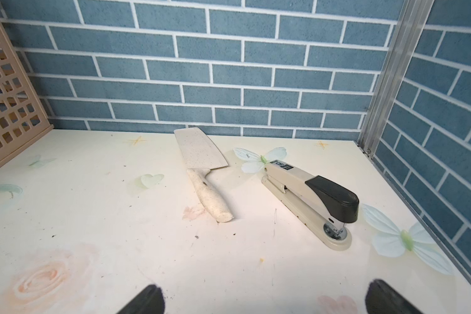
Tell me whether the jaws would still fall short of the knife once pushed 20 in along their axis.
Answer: no
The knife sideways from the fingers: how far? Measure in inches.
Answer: left: 4 in
